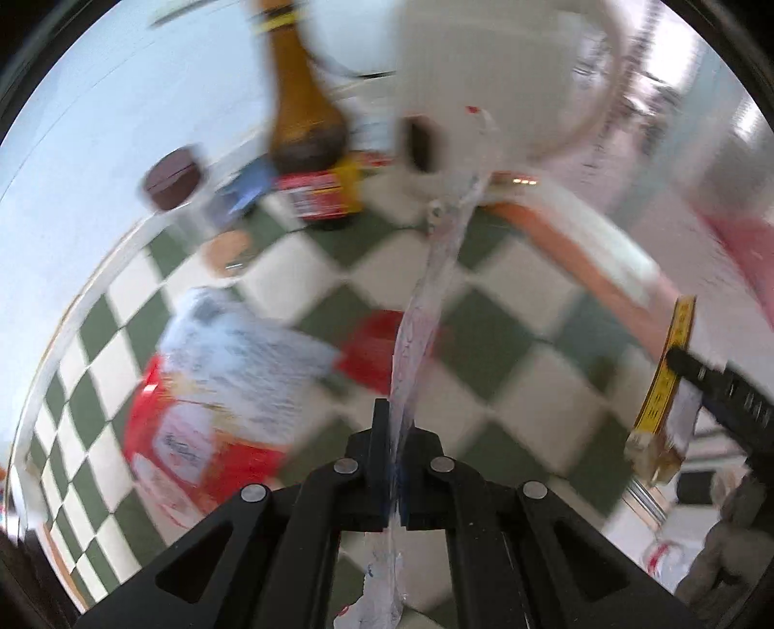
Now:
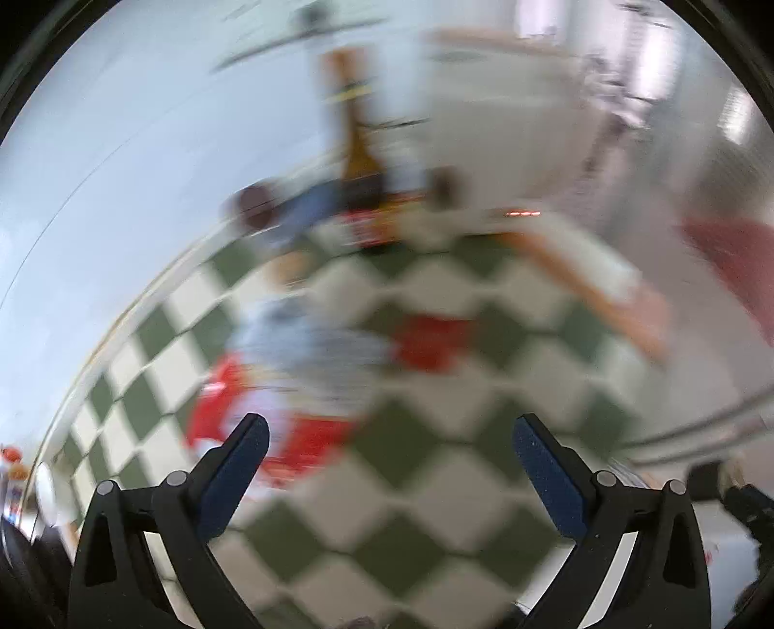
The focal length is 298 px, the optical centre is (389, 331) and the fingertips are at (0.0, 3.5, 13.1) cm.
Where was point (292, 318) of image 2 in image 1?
[214, 317]
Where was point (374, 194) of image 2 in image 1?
[326, 151]
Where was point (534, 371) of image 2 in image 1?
[521, 390]
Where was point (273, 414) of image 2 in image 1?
[197, 435]
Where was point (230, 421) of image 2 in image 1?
[160, 438]
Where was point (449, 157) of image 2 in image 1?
[422, 101]
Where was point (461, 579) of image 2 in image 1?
out of view
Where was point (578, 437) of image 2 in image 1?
[567, 480]
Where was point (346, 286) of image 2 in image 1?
[297, 271]
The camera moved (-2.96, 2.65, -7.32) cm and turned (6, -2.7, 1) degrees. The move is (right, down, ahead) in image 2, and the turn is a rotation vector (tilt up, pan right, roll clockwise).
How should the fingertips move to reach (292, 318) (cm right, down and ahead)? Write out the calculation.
Match in image 1: (214, 317)
Lens distortion: too large to triangulate
Estimated depth ≈ 32.6 cm
Right of the camera ≈ -11.0 cm
Down from the camera ≈ -1.4 cm
From the fingertips = (right, down, depth) − fingertips = (-11.0, -1.4, 32.6) − (0.0, 3.5, 13.1) = (-11.0, -4.9, 19.5) cm
Between the fingers? no
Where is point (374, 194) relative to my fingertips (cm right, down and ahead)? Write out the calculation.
Match in image 1: (326, 151)
Lens distortion: too large to triangulate
Estimated depth ≈ 28.4 cm
Right of the camera ≈ -1.6 cm
Down from the camera ≈ -14.1 cm
From the fingertips = (right, down, depth) − fingertips = (-1.6, -14.1, 28.4) − (0.0, 3.5, 13.1) = (-1.6, -17.6, 15.3) cm
Between the fingers? no
